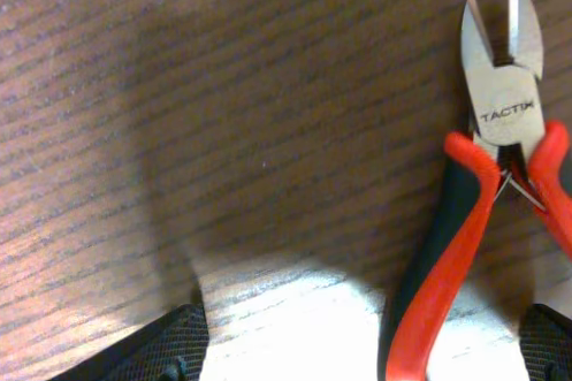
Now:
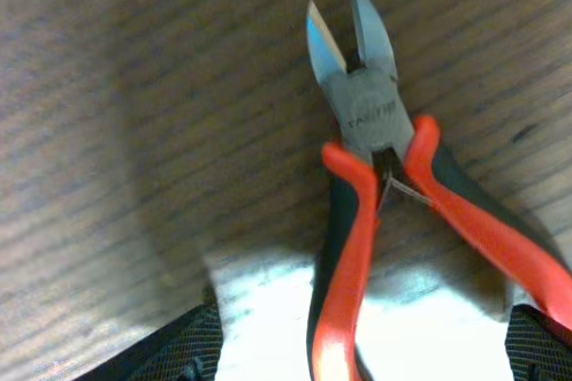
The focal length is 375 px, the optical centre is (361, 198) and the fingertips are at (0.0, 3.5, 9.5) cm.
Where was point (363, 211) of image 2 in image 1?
[482, 204]
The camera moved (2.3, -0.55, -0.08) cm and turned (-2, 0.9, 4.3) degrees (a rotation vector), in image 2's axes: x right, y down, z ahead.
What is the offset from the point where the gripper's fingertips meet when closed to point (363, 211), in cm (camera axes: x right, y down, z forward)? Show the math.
Match in image 1: (482, 204)
Lens distortion: small
Corrected for the turn = (482, 204) rotated by (2, -0.9, -4.3) degrees = (475, 182)
Parallax in x = 475 - 363 = 112 px
Pixels from centre = 475 - 361 = 114 px
Depth = (focal length · move right - pixels from centre · move ahead) / parallax = (375 · 2.3 - 114 · (-0.08)) / 112 = (862.5 - (-9.12)) / 112 = 871.62 / 112 = 7.8 cm
Right of the camera = (x - centre x) · depth / focal length = (363 - 361) · 7.8 / 375 = 0.0 cm
Down from the camera = (y - centre y) · depth / focal length = (211 - 198) · 7.8 / 375 = 0.3 cm
Offset = (right, down, depth) - fingertips = (0.0, 0.3, 7.8) - (0.0, 3.5, 9.5) = (0.0, -3.2, -1.7) cm
Would closing now pinch that exact spot? no
